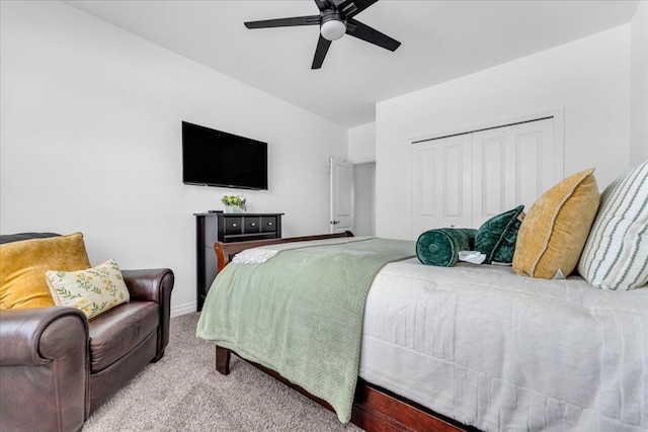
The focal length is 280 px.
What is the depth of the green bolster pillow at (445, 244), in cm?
131.2
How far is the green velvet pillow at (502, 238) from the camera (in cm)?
137.3
